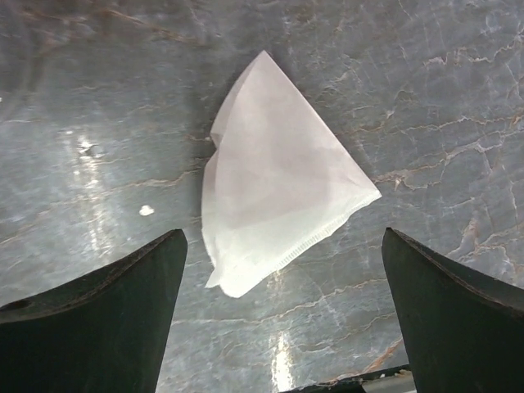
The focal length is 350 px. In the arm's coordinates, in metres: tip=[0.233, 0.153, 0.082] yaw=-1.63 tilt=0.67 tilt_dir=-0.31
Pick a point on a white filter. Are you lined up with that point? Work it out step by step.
White filter: at (286, 182)
Spot straight below the gripper: (265, 203)
Offset right in the picture ≈ 0.013 m
Offset up in the picture ≈ 0.012 m
Picture right, in the arm's axes = (cos(yaw), sin(yaw)) = (cos(-1.63), sin(-1.63)) = (-0.059, -0.998)
Picture up, in the arm's axes = (-sin(yaw), cos(yaw)) = (0.998, -0.059)
Move = offset right · picture right + offset up · picture up = 0.013 · (-0.059, -0.998) + 0.012 · (0.998, -0.059) = (0.011, -0.014) m
New position = tip + move = (0.233, 0.153) + (0.011, -0.014) = (0.244, 0.139) m
Distance to move = √(0.011² + (-0.014)²) = 0.018 m
Lined up (within 0.02 m)? 0.018 < 0.02, so yes
